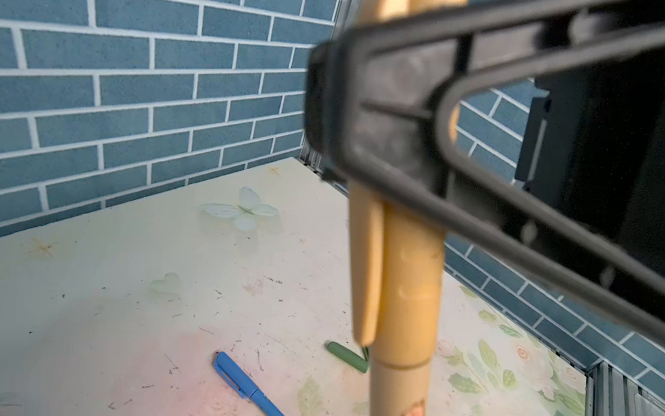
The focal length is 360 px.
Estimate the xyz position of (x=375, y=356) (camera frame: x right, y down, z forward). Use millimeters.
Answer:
(9, 27, 69)

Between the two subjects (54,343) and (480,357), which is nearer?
(54,343)

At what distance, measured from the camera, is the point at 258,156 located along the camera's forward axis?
0.723 meters

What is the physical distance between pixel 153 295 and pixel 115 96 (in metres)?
0.218

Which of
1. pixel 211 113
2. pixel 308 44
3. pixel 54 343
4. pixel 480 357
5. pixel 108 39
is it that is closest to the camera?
pixel 54 343

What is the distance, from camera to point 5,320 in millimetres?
391

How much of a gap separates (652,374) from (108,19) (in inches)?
35.60

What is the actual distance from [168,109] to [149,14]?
0.112 metres

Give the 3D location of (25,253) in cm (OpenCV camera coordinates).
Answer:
(-32.3, 4.8, 45.1)

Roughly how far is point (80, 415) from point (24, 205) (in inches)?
9.57

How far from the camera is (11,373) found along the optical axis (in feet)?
1.166

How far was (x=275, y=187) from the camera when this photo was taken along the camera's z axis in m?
0.685

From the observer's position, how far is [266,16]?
0.569m

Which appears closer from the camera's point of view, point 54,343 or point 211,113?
point 54,343

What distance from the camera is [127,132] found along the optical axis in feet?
1.667

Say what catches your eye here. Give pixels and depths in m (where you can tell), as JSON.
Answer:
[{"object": "golden-brown clip cap", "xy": [412, 271]}, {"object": "stubby dark green cap", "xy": [346, 356], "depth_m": 0.445}, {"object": "raised golden-brown plastic pen", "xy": [404, 395]}]

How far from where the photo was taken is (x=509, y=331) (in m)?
0.566

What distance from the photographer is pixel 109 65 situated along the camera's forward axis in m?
0.453
